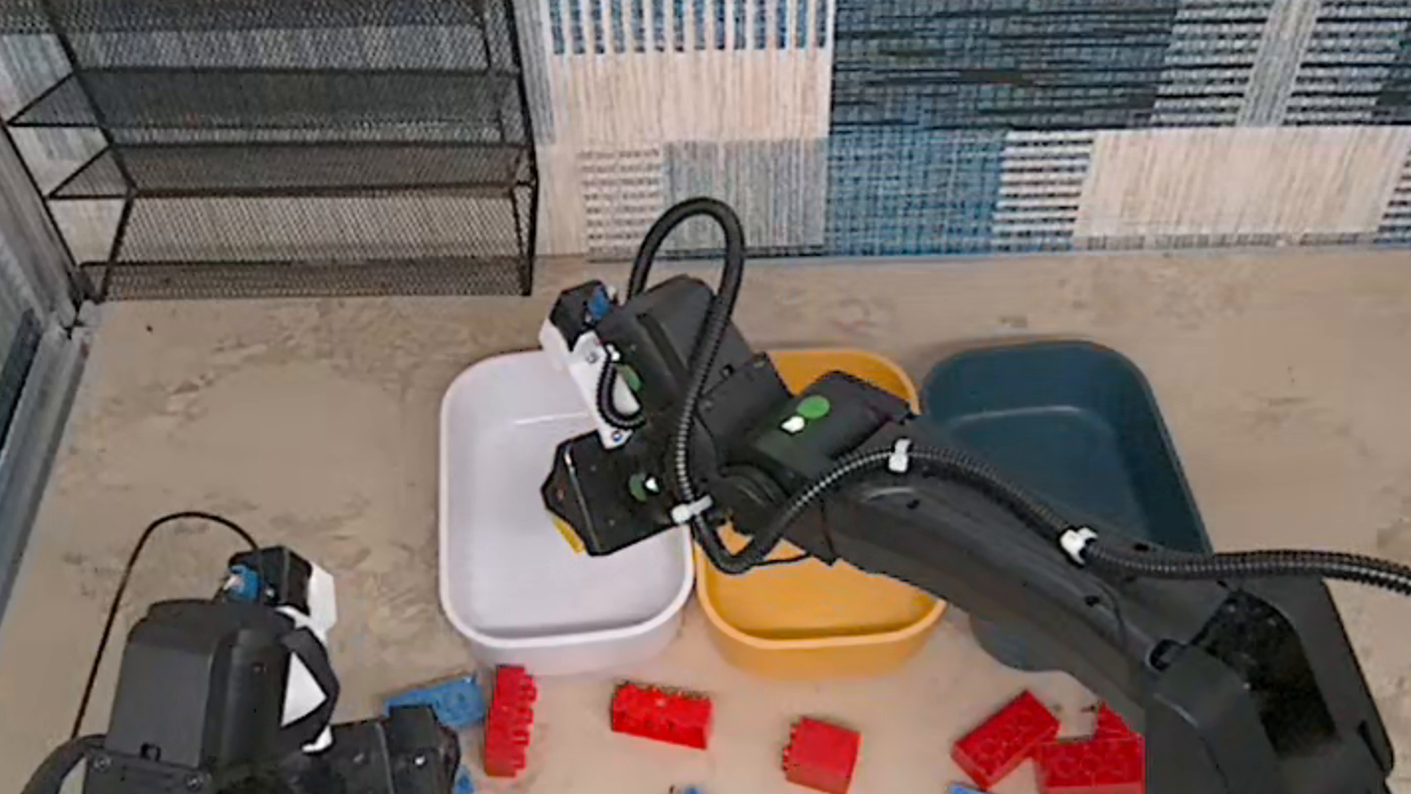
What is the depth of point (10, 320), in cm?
121.1
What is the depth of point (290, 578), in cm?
69.0
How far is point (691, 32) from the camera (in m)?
1.110
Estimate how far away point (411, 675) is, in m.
0.999
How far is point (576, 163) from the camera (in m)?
1.188
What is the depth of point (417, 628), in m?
1.023
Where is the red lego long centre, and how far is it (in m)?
(636, 709), 0.952 m
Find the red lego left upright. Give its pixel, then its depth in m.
(514, 691), 0.968 m
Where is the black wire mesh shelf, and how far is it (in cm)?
(223, 70), 112.2 cm
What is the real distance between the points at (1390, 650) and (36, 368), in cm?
105.9
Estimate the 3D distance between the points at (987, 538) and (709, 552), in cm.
14.4
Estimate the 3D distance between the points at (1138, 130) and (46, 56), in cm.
82.4
